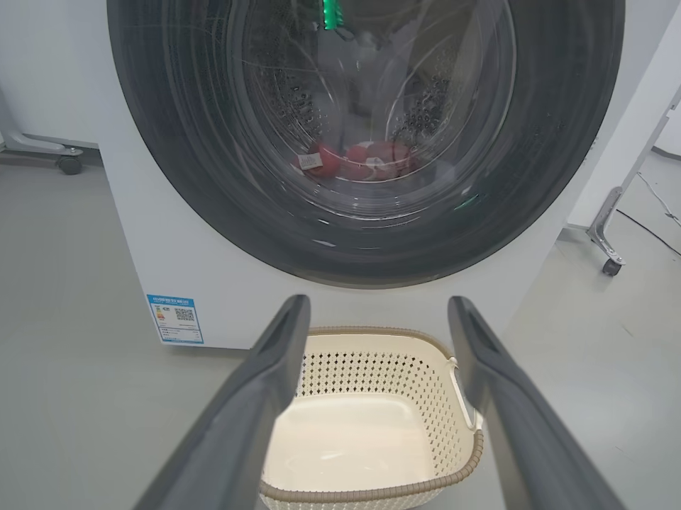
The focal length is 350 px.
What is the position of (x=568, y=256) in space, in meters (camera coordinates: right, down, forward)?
(0.696, 0.008, 0.973)

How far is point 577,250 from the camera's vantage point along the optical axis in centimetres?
100.5

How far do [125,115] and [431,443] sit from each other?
0.56 m

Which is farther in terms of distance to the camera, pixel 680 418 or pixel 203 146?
pixel 680 418

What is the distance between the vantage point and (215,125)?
358 mm

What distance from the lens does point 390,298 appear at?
50.9 cm

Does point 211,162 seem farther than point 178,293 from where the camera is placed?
No

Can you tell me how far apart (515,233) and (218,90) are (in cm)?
35.3

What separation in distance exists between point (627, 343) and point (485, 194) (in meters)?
0.67

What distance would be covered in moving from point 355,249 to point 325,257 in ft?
0.12

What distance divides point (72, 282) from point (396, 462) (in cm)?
66.8

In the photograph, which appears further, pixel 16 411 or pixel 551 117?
pixel 16 411

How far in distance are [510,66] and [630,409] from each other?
67.7 centimetres

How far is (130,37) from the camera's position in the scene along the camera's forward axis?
29.4cm

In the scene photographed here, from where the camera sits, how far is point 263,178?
1.287ft

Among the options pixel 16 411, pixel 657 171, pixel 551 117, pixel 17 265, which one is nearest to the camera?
pixel 551 117

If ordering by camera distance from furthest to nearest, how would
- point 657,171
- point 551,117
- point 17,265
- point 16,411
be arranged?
point 657,171, point 17,265, point 16,411, point 551,117

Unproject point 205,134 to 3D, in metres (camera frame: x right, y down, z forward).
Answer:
(-0.133, -0.120, 0.356)

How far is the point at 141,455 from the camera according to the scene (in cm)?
47.7

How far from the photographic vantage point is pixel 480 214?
1.243ft

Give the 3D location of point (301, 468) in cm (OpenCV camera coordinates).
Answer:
(-5.1, 28.8, 47.5)

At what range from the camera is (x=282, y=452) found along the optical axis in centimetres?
49.0

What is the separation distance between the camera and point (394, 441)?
507 mm
